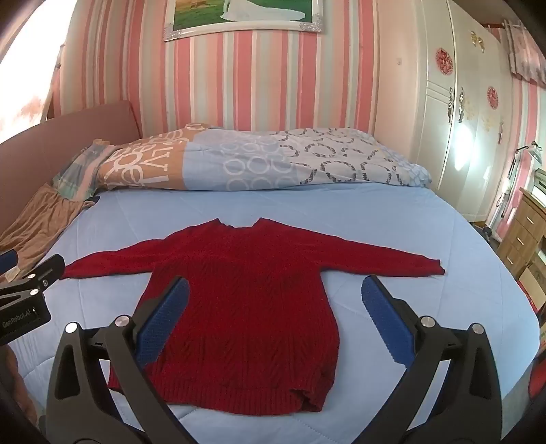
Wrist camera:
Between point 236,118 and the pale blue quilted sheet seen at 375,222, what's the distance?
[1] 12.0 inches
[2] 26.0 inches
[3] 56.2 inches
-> 3
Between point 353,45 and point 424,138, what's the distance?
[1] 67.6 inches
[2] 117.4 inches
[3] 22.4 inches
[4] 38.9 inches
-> 4
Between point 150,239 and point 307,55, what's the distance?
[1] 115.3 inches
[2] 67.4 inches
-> 2
